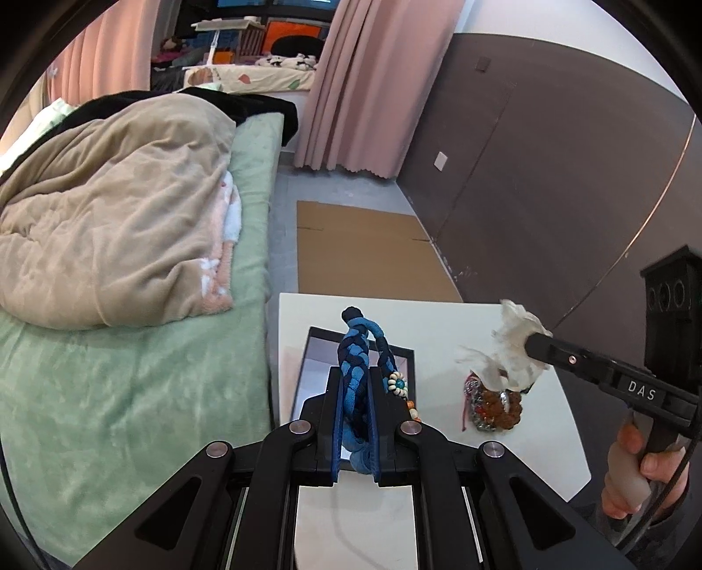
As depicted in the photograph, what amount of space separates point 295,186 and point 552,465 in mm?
1578

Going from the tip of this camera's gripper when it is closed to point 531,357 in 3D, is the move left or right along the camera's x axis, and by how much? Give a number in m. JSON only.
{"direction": "right", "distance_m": 0.129}

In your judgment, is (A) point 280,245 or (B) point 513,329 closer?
(B) point 513,329

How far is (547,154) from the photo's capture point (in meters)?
0.635

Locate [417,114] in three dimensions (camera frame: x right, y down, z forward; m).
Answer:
(0.385, -1.152, 1.304)

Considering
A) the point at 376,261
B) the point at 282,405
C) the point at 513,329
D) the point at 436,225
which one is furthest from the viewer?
the point at 436,225

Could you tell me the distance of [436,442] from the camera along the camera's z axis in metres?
0.072

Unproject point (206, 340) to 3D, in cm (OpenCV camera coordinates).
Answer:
(-16.4, 4.0, 26.9)

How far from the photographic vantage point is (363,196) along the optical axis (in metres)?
1.507

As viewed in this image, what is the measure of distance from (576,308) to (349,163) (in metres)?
1.467

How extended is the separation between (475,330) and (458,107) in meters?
1.301

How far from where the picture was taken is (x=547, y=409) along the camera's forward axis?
1.043 ft

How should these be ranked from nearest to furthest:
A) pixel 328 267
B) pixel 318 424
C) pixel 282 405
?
pixel 318 424 → pixel 282 405 → pixel 328 267

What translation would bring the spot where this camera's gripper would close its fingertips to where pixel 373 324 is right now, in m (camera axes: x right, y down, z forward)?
(0.011, -0.025, 0.010)

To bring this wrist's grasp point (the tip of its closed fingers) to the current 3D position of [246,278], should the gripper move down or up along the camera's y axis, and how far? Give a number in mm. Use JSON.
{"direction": "up", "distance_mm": 71}

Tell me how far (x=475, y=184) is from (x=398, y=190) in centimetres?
74.3

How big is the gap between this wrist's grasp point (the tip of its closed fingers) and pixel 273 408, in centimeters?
17.1

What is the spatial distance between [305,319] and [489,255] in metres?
0.909

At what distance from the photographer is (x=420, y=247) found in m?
1.299

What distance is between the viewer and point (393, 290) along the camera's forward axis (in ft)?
3.459

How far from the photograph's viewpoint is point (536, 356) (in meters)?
0.159

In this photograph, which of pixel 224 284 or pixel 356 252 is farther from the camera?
pixel 356 252

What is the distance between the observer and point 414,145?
148.8 centimetres

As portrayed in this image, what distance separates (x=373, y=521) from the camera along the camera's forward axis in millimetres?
192

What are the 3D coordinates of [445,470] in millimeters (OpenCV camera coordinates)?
(25, 44, 60)

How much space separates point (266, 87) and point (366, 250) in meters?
1.139
